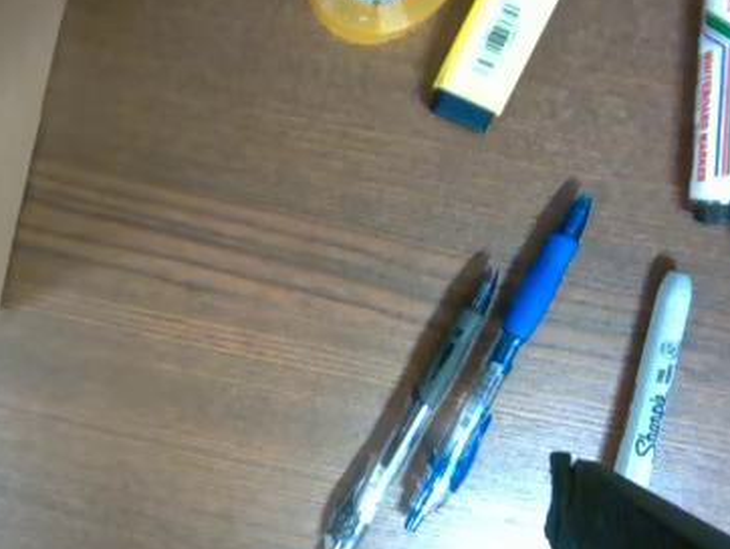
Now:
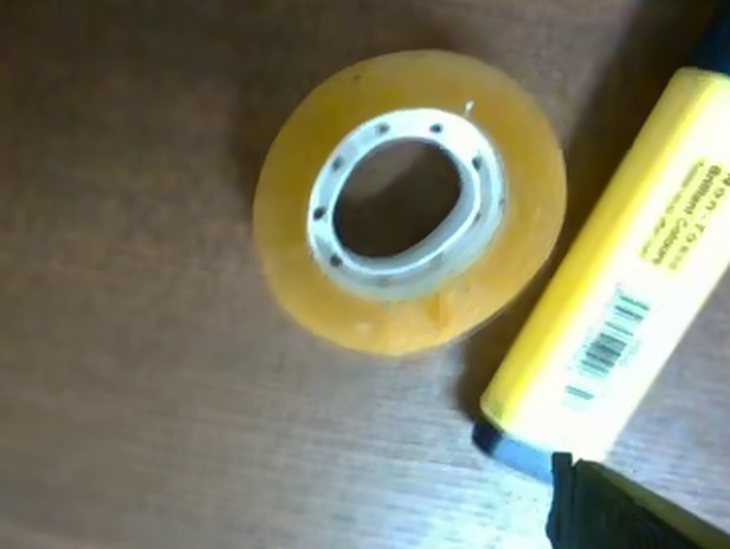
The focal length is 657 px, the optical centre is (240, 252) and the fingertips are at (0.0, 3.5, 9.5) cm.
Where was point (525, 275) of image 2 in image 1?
out of view
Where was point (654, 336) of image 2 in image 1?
[525, 27]
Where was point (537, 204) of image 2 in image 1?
out of view
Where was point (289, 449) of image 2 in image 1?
[318, 127]
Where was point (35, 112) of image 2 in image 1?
out of view
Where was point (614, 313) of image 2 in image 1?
[501, 13]
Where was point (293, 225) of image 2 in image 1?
out of view
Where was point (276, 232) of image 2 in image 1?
out of view
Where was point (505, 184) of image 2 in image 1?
out of view
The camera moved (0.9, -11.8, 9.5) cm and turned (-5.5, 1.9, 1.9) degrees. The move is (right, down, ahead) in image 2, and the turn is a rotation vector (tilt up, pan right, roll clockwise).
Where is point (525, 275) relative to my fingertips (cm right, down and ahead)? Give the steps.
Match in image 1: out of view, so can't triangulate
Depth ≈ 12.1 cm
Right of the camera = (x - centre x) * depth / focal length = (525 - 240) * 12.1 / 657 = 5.2 cm
Down from the camera = (y - centre y) * depth / focal length = (275 - 252) * 12.1 / 657 = 0.4 cm
Offset = (right, down, depth) - fingertips = (5.2, 0.4, 12.1) - (0.0, 3.5, 9.5) = (5.2, -3.1, 2.6) cm
Between the fingers? no
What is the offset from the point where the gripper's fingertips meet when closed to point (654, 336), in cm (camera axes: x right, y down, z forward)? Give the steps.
Match in image 1: (525, 27)
Lens distortion: small
Corrected for the turn = (525, 27) rotated by (5.5, -1.9, -1.9) degrees = (501, -52)
Disparity in y = -52 - 336 = -388 px
Pixels from centre = -52 - 252 = -304 px
Depth = (focal length * move down - pixels from centre * move ahead) / disparity = (657 * (-11.8) - (-304) * 9.5) / (-388) = (-7752.6 - (-2888)) / (-388) = -4864.6 / (-388) = 12.5 cm
Right of the camera = (x - centre x) * depth / focal length = (654 - 240) * 12.5 / 657 = 7.9 cm
Down from the camera = (y - centre y) * depth / focal length = (336 - 252) * 12.5 / 657 = 1.6 cm
Offset = (right, down, depth) - fingertips = (7.9, 1.6, 12.5) - (0.0, 3.5, 9.5) = (7.9, -1.9, 3.0) cm
Between the fingers? no
